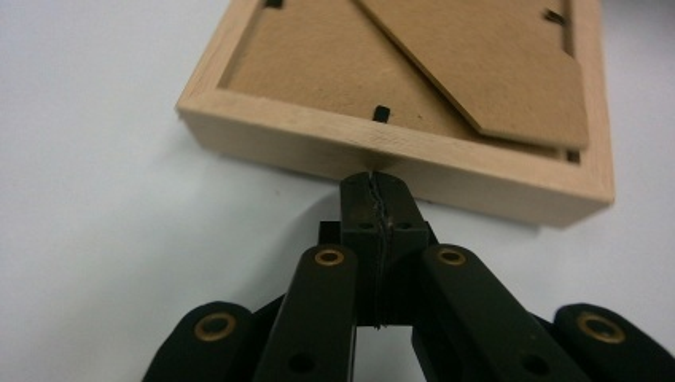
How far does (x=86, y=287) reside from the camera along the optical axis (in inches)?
5.75

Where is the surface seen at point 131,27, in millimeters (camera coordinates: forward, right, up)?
(206, -123, 98)

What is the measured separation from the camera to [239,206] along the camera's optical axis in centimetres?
16.1

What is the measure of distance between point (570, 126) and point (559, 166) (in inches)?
0.82

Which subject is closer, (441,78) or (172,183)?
(441,78)

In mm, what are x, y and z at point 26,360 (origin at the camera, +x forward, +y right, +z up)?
(134, -121, -67)

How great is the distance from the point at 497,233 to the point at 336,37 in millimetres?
118

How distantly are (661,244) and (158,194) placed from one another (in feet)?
0.759

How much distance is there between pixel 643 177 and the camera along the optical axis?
166 mm

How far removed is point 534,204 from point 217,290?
134mm

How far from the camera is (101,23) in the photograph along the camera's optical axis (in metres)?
0.207

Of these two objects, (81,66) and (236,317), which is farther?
(81,66)

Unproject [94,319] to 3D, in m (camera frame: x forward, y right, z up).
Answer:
(0.141, -0.099, -0.053)

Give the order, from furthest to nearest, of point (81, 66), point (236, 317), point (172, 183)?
point (81, 66) > point (172, 183) > point (236, 317)

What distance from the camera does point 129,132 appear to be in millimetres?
177

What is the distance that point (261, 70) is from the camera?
155 millimetres

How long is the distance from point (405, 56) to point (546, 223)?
97 mm

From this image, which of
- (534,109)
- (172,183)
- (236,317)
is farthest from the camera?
(172,183)

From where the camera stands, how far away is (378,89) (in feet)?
0.503

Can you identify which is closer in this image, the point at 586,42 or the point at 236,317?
the point at 236,317

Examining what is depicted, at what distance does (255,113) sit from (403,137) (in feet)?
0.190

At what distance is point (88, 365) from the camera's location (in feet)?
0.439

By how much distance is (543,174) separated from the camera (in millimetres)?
127
